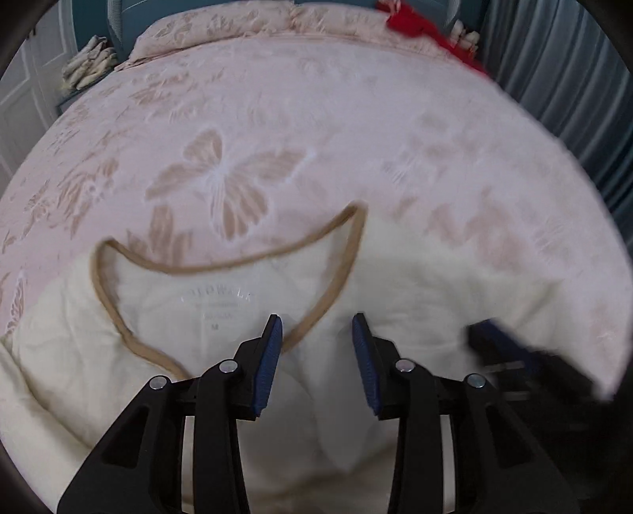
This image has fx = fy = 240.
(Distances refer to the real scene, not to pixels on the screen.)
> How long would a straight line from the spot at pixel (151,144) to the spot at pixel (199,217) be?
Around 15.0 centimeters.
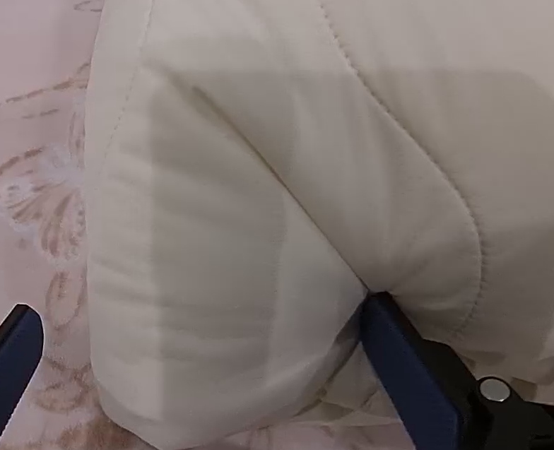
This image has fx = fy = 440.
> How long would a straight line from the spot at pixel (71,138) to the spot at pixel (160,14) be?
Around 10.2 centimeters.
